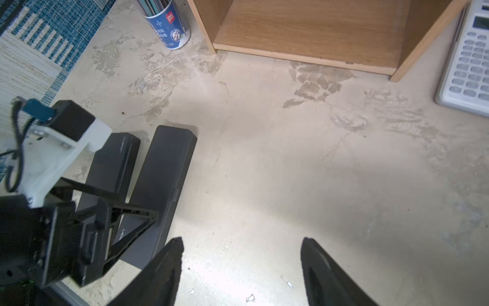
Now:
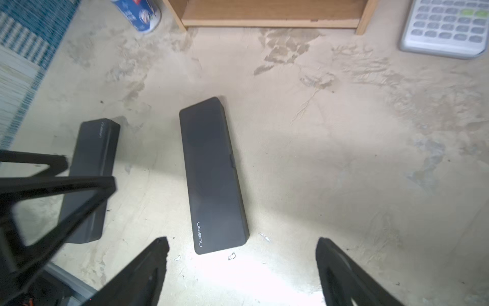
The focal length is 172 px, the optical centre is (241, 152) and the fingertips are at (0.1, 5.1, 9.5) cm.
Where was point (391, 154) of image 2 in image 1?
[425, 211]
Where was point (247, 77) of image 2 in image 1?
[275, 109]
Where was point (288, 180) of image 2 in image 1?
[315, 224]
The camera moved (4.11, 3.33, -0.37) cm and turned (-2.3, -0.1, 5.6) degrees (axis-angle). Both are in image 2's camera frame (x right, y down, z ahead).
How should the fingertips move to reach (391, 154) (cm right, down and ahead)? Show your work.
Match in image 1: (425, 211)
Lens distortion: small
With the camera's turn undone = (425, 211) rotated by (2.3, 0.1, -5.6) degrees = (428, 186)
Parallax in x = 428 − 391 = 37 px
Pixels from centre = 428 − 241 = 187 px
Depth = (focal length × move right − pixels from centre × move ahead) / parallax = (172 × 4.11 − 187 × (-0.37)) / 37 = (706.92 − (-69.19)) / 37 = 776.11 / 37 = 21.0 cm
Right of the camera = (x − centre x) × depth / focal length = (391 − 241) × 21.0 / 172 = 18.3 cm
Down from the camera = (y − centre y) × depth / focal length = (154 − 152) × 21.0 / 172 = 0.2 cm
From the fingertips = (right, down, depth) − fingertips = (18.3, 0.2, 21.0) − (0.1, 5.1, 9.5) = (18.2, -4.9, 11.5) cm
Between the fingers? no
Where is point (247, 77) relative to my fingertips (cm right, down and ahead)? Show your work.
Match in image 1: (275, 109)
Lens distortion: small
With the camera's turn undone = (275, 109) rotated by (2.3, 0.1, -5.6) degrees = (271, 98)
Parallax in x = 271 − 247 = 24 px
Pixels from centre = 271 − 241 = 30 px
Depth = (focal length × move right − pixels from centre × move ahead) / parallax = (172 × 4.11 − 30 × (-0.37)) / 24 = (706.92 − (-11.1)) / 24 = 718.02 / 24 = 29.9 cm
Right of the camera ≈ 1.0 cm
Down from the camera ≈ -12.1 cm
From the fingertips = (right, down, depth) − fingertips = (1.0, -12.1, 29.9) − (0.1, 5.1, 9.5) = (0.9, -17.2, 20.4) cm
Between the fingers? no
